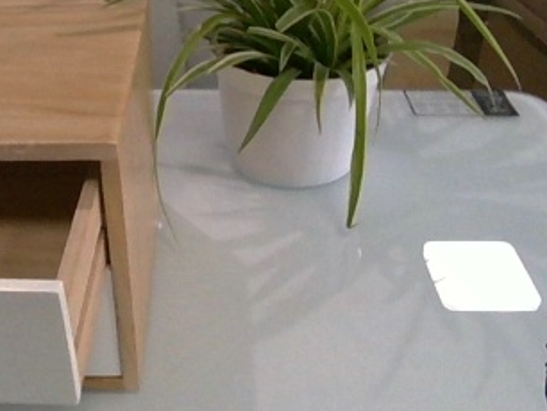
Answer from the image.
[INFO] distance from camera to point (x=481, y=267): 0.668 m
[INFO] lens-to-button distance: not visible
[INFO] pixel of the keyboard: not found
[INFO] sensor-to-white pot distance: 0.690 m
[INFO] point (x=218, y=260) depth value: 0.650 m
